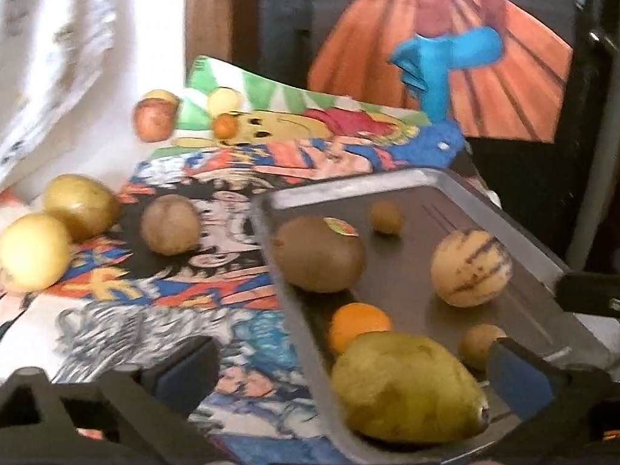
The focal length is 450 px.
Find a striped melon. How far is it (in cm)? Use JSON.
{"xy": [471, 270], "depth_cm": 27.2}
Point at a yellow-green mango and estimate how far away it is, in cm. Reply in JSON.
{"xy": [408, 389], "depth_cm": 17.9}
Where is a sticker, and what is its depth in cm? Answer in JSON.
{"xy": [340, 227], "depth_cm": 28.7}
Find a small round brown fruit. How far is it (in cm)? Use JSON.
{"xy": [386, 217], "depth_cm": 36.8}
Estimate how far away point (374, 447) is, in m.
0.190
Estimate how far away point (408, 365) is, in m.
0.185
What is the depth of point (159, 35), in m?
0.610
